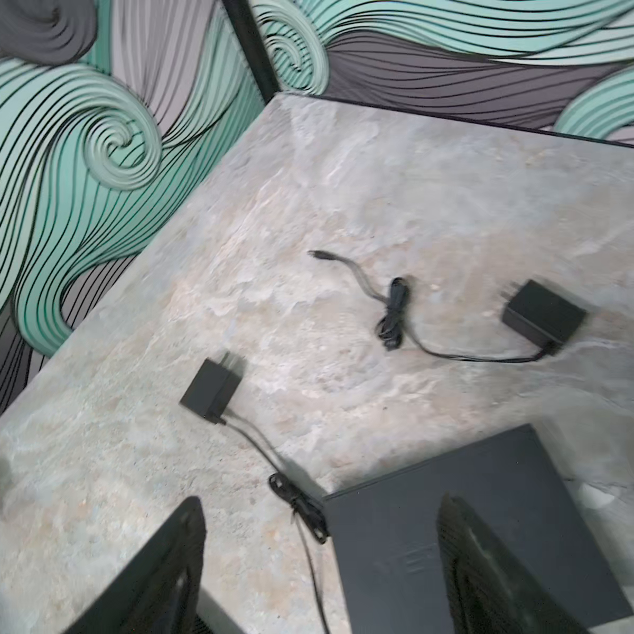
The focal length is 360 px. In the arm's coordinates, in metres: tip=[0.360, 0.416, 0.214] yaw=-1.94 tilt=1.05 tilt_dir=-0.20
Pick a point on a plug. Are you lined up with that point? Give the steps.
Plug: at (546, 318)
Going straight down, the gripper lands at: (395, 534)
Offset right in the image ≈ 0.134 m
Offset up in the image ≈ 0.134 m
Image right, in the arm's axes = (cos(yaw), sin(yaw)) = (cos(-1.94), sin(-1.94)) = (-0.361, -0.933)
Image up, in the arm's axes = (-sin(yaw), cos(yaw)) = (0.933, -0.361)
Move = offset right × image right + offset up × image up = 0.134 × (-0.361, -0.933) + 0.134 × (0.933, -0.361) = (0.077, -0.173) m
Goal = tip + move = (0.360, 0.416) + (0.077, -0.173) = (0.437, 0.243) m
Distance to move = √(0.077² + (-0.173)²) = 0.189 m
Lined up (within 0.02 m)? 0.189 ≥ 0.02, so no
